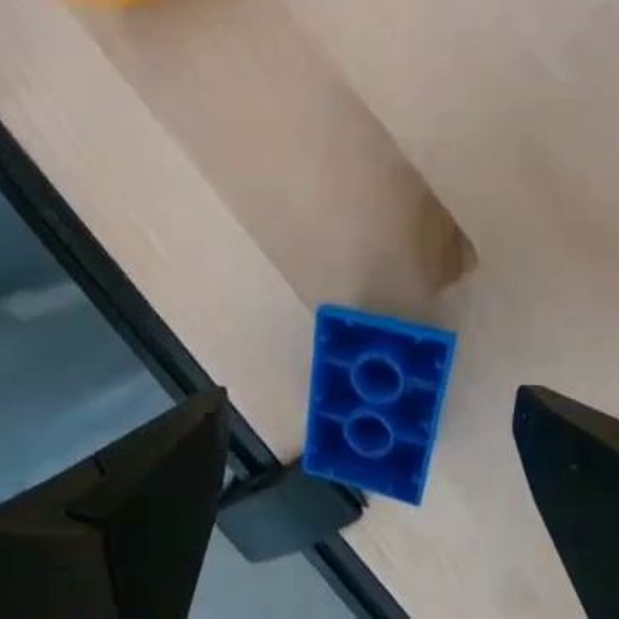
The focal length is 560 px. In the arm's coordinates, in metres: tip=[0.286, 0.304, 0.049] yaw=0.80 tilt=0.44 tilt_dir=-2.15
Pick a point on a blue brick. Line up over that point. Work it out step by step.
Blue brick: at (380, 367)
Spot straight below the gripper: (399, 364)
Error right in the image ≈ -0.005 m
Error up in the image ≈ -0.003 m
Image right, in the arm's axes = (cos(yaw), sin(yaw)) = (cos(0.80), sin(0.80)) = (0.697, 0.717)
Image up, in the arm's axes = (-sin(yaw), cos(yaw)) = (-0.717, 0.697)
Move = error right × image right + error up × image up = -0.005 × (0.697, 0.717) + (-0.003) × (-0.717, 0.697) = (-0.001, -0.006) m
Target = tip + move = (0.286, 0.304) + (-0.001, -0.006) = (0.285, 0.298) m
Distance to move = √((-0.001)² + (-0.006)²) = 0.006 m
Lined up already (within 0.02 m)? 0.006 < 0.02, so yes
